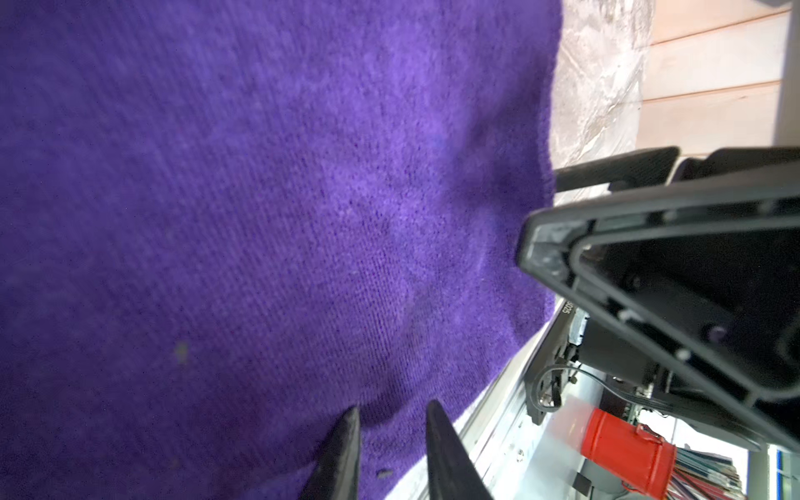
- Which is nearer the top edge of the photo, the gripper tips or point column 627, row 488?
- The gripper tips are closer to the top edge than point column 627, row 488.
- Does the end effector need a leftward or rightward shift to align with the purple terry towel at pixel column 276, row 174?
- The purple terry towel? left.
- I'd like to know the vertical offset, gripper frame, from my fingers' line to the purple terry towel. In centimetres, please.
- Approximately 8 cm up.
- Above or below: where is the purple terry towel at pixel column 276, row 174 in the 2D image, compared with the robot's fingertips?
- The purple terry towel at pixel column 276, row 174 appears above the robot's fingertips in the 2D image.
